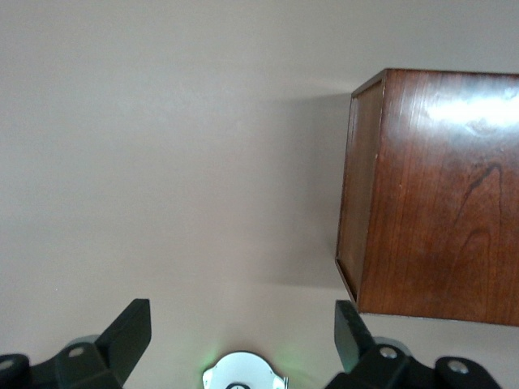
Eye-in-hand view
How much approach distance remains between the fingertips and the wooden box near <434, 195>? approximately 0.262 m
